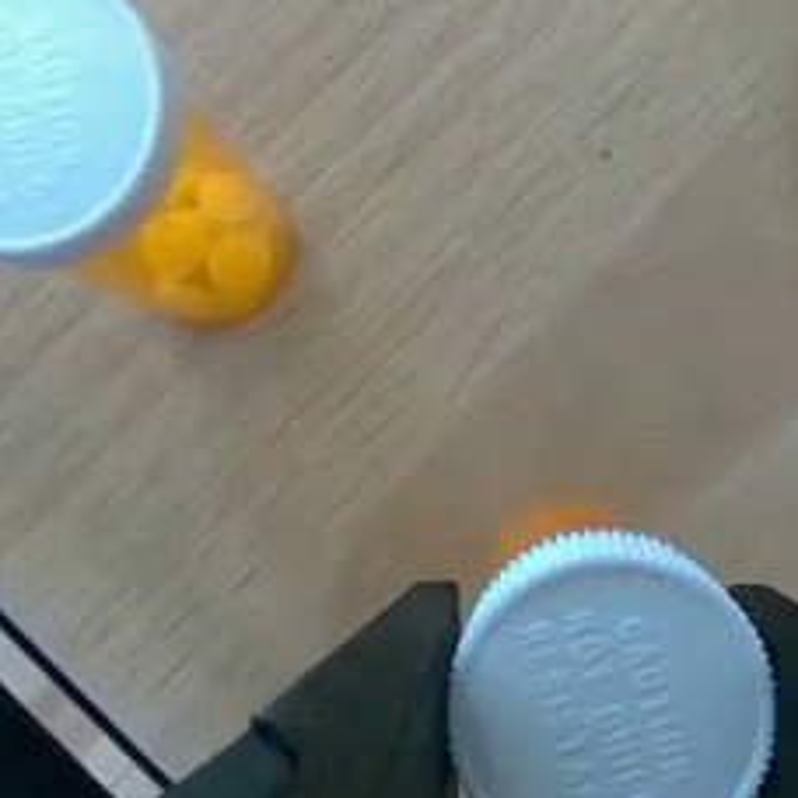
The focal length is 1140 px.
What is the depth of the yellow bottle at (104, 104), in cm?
9.9
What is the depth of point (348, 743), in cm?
7.2
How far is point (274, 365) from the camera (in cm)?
15.8
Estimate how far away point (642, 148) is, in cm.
15.7
